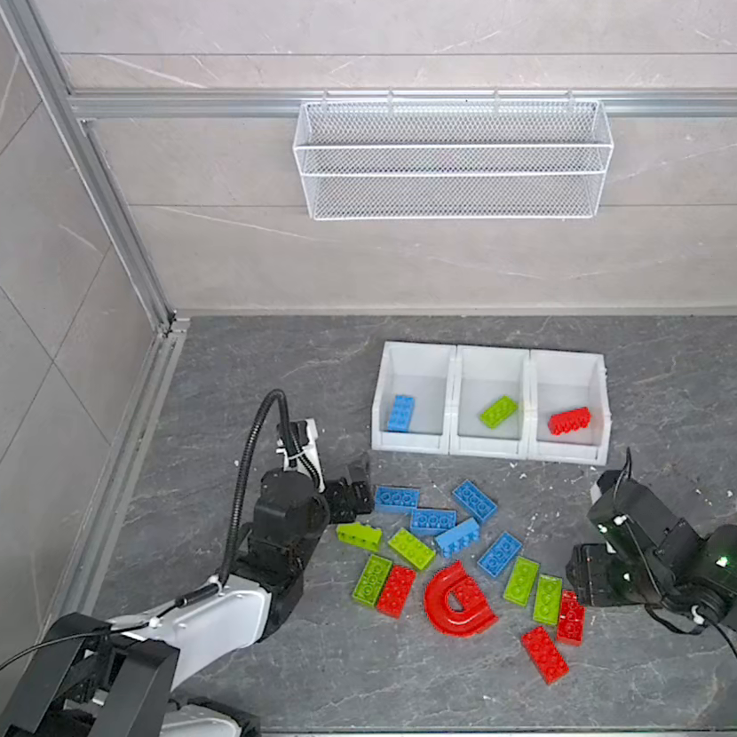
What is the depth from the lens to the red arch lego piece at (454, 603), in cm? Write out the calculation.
Actual span ≈ 9.9 cm
Edges: (433, 571), (475, 635)
Span in pixels = sqrt((475 - 433)^2 + (635 - 571)^2) = 77 px
Focal length ≈ 650 px
Distance = focal length * actual span / span in pixels = 650 * 9.9 / 77 = 83.6 cm
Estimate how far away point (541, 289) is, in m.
1.231
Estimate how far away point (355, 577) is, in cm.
89.4
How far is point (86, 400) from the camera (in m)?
1.025
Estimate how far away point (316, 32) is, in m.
0.871
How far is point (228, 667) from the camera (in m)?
0.835
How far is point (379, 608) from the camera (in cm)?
86.9
